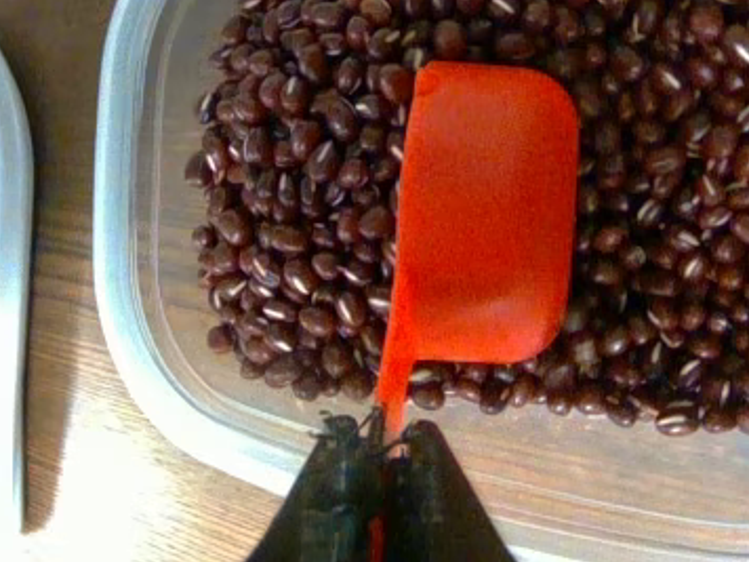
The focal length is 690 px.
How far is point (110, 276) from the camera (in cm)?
14.6
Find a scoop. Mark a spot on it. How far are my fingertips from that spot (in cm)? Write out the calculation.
Where the fingertips would meet: pixel (392, 453), depth ≈ 9.5 cm
Scoop: pixel (491, 139), depth ≈ 11.0 cm
Forward = object depth - fingertip depth = 11.0 - 9.5 = 1.5 cm
Right of the fingertips ≈ 1.6 cm
Down from the fingertips ≈ -4.5 cm
Straight-line distance = sqrt(forward^2 + right^2 + down^2) = sqrt(1.5^2 + 1.6^2 + (-4.5)^2) = 5.0 cm
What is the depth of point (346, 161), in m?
0.140
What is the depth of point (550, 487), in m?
0.175
